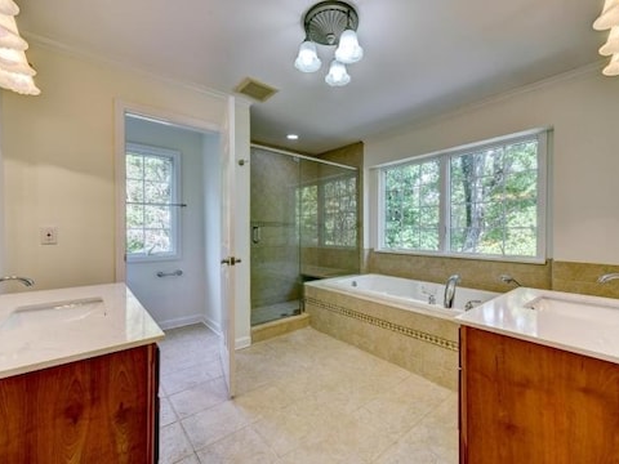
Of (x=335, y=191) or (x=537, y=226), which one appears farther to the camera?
(x=335, y=191)

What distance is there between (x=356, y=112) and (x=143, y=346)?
2.66 metres

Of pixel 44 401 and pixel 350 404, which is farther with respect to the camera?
pixel 350 404

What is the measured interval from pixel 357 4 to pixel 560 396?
1.91 meters

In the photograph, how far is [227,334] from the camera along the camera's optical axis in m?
2.04

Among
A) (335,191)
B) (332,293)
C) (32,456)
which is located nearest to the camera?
(32,456)

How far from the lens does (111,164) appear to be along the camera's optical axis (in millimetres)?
2145

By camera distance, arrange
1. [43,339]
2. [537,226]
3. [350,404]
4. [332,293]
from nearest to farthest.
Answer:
[43,339] → [350,404] → [537,226] → [332,293]

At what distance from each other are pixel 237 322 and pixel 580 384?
240 cm

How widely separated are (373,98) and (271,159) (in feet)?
4.30

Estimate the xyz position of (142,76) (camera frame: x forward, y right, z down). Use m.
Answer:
(2.25, -1.20, -1.12)

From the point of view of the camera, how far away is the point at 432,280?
3.15 meters

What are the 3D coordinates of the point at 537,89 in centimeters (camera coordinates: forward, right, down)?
(233, 176, -110)

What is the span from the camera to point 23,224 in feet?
6.16

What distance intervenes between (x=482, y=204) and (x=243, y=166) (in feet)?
7.35

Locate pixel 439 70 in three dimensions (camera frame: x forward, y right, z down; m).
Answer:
(2.17, 0.92, -1.15)

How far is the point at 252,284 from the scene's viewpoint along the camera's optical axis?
10.7 feet

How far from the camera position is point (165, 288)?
3.35 m

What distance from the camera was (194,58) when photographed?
6.82 ft

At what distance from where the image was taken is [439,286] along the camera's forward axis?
3072 mm

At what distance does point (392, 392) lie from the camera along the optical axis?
2058 millimetres

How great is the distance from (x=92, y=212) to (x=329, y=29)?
6.17 feet

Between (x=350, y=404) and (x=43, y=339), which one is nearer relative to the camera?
(x=43, y=339)
